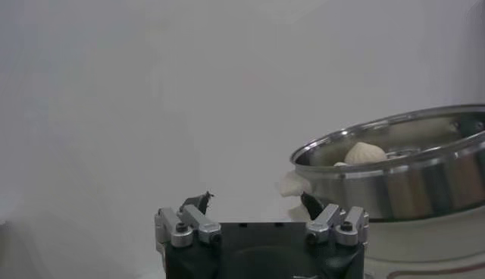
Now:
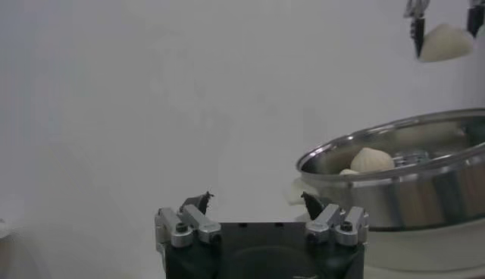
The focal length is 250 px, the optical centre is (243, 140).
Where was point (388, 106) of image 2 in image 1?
[383, 103]
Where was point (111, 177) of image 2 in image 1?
[106, 168]
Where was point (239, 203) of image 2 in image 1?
[234, 197]
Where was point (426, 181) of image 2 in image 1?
[416, 173]
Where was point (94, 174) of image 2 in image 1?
[90, 166]
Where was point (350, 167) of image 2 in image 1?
[344, 160]
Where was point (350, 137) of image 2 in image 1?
[344, 132]
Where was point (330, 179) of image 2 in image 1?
[324, 171]
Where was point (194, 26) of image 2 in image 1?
[192, 19]
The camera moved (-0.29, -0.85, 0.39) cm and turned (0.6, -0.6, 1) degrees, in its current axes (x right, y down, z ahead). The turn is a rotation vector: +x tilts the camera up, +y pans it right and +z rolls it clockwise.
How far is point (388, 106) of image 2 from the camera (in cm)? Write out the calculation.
In image 1: (383, 103)
Lens distortion: small
Corrected for the turn = (383, 103) rotated by (-0.6, 0.6, -1) degrees = (386, 103)
Shift in y = 103 − 106 = -3 px, too small to triangulate
Estimated depth ≈ 71.7 cm
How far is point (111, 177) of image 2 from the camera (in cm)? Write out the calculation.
In image 1: (106, 168)
Lens distortion: small
Corrected for the turn = (106, 168) rotated by (-0.6, 0.6, -1) degrees = (110, 173)
Shift in y = 173 − 177 = -4 px, too small to triangulate
Estimated depth ≈ 62.7 cm
